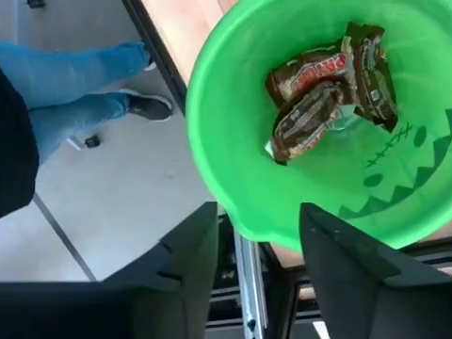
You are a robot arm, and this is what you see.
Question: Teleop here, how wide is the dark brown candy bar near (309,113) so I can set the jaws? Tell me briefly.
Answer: Around 41 mm, I'd say.

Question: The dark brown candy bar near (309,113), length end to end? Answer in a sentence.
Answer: I'd say 82 mm.

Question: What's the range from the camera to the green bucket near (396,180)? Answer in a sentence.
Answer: That's 214 mm.

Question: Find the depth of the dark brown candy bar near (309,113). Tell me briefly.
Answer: Roughly 262 mm.

